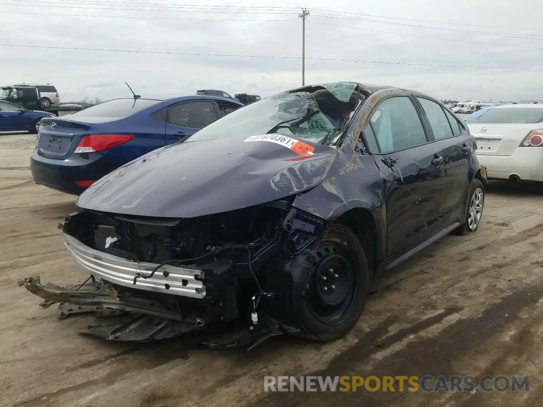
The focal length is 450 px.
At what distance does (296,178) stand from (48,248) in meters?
3.24

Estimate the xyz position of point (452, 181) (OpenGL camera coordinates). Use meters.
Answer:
(1.72, 0.21, -4.27)

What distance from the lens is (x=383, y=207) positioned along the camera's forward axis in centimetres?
316

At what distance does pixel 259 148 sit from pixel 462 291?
212cm

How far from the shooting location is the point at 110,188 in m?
2.98

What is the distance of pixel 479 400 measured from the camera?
7.74 ft

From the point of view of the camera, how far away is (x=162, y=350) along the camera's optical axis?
2834 mm

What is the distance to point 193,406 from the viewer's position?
7.52ft

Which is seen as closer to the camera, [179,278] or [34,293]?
[179,278]

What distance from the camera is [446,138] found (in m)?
4.38

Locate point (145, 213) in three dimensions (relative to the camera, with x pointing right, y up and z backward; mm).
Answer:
(-698, -57, -2492)

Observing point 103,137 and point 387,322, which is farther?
point 103,137

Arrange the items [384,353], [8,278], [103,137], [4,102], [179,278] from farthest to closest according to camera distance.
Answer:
[4,102] > [103,137] > [8,278] > [384,353] > [179,278]

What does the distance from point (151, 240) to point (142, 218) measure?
0.14 m

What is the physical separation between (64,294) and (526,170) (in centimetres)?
669

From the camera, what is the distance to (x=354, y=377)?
254 centimetres

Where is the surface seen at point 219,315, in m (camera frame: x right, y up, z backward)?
(-0.29, -0.62, -2.46)

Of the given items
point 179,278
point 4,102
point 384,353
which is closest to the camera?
point 179,278

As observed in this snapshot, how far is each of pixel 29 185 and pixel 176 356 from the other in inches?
268

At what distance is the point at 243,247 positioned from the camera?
8.15 ft

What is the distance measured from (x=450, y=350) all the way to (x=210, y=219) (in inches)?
67.5

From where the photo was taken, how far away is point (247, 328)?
2906 millimetres
